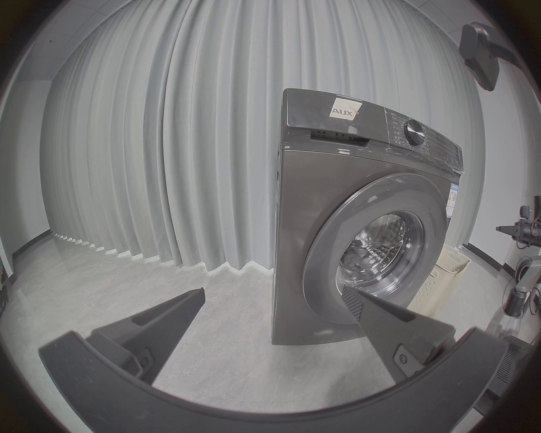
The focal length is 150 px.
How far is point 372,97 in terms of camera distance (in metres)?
0.58

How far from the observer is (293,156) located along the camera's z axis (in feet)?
0.85

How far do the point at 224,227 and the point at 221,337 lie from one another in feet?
1.97

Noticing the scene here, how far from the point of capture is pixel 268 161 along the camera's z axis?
734mm

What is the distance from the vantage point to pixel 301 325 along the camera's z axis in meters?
0.43

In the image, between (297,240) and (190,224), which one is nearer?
(297,240)

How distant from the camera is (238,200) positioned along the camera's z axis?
0.82m

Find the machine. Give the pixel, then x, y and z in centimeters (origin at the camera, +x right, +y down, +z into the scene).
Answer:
(367,213), at (21.6, -0.5, 28.9)

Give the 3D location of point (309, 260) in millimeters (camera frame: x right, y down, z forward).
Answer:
(84, 94, 296)

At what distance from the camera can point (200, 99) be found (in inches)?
24.25

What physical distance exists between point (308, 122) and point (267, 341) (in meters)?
0.77

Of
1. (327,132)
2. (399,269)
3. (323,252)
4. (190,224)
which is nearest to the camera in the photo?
(327,132)

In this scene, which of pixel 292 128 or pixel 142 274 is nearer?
pixel 292 128

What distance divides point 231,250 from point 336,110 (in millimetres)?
906

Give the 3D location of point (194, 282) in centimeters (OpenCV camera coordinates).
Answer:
(-47.9, 42.2, 82.5)

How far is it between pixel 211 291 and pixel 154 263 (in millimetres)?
590

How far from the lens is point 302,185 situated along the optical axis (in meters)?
0.28

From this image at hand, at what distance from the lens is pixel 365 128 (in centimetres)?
22.3
